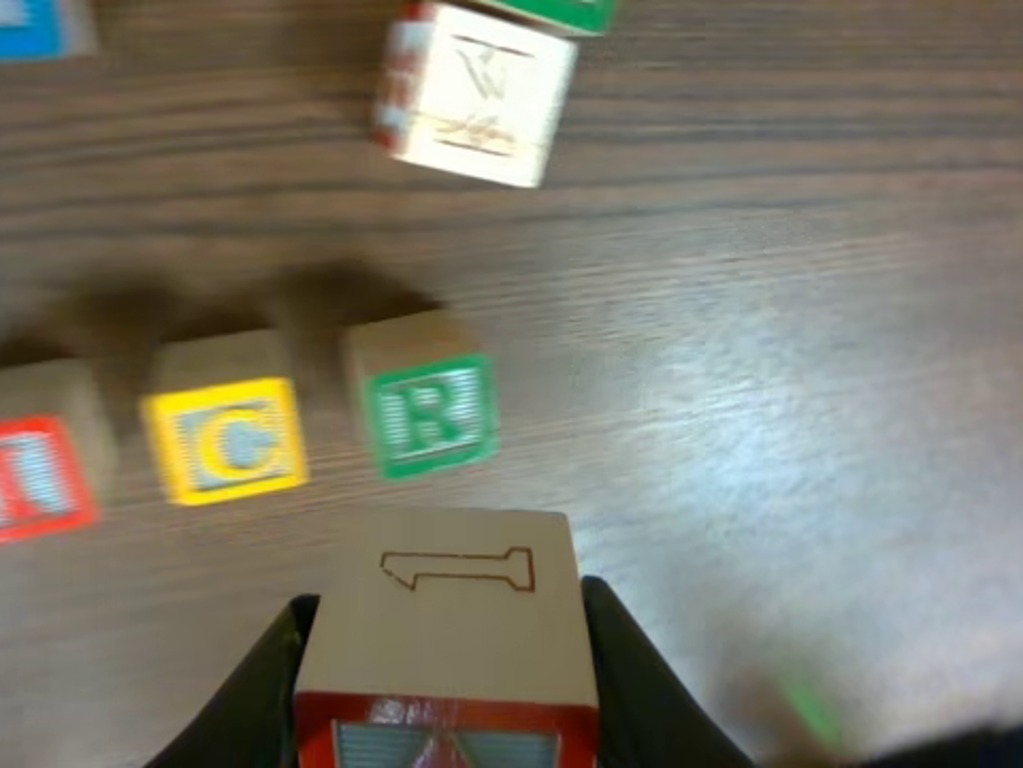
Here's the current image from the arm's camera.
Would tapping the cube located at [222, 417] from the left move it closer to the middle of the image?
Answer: yes
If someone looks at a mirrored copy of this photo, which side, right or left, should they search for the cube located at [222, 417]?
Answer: right
